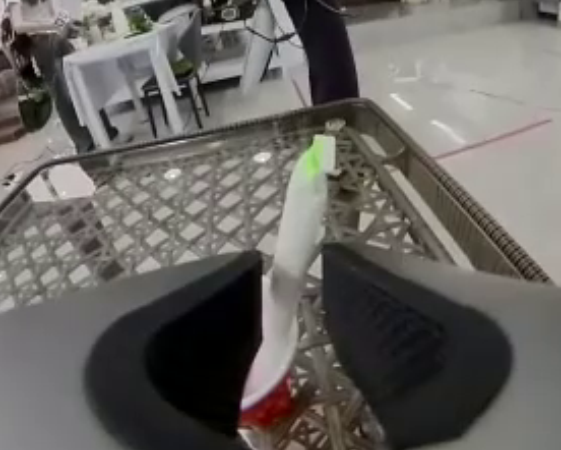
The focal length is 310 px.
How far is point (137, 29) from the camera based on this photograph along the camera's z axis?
1.335 metres

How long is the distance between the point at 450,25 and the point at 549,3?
172.8cm

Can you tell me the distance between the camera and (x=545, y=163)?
1.293 metres

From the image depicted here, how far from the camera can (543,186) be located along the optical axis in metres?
1.211

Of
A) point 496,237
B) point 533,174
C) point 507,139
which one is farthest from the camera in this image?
point 507,139

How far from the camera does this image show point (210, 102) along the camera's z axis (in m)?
2.351

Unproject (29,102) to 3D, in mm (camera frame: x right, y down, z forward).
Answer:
(-1537, -603, 1452)

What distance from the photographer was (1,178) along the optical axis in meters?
1.800

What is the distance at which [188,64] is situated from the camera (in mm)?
1651

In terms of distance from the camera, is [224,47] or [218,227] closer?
[218,227]

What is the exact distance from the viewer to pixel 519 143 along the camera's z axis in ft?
4.730

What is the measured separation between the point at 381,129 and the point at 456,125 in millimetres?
1617

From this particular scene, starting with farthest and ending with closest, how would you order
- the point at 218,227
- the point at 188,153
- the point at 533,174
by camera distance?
the point at 533,174, the point at 188,153, the point at 218,227

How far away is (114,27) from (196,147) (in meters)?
1.554

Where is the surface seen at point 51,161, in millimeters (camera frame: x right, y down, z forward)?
(-393, -79, 456)

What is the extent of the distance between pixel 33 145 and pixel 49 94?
0.959 m

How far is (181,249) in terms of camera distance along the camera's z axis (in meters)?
0.314

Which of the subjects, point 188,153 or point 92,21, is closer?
point 188,153

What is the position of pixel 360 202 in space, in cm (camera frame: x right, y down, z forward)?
(8.6, -2.2, 33.4)

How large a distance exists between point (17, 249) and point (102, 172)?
0.172 metres

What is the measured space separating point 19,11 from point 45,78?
416mm

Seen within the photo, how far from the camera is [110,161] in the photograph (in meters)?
0.453

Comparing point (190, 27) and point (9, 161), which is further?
point (9, 161)
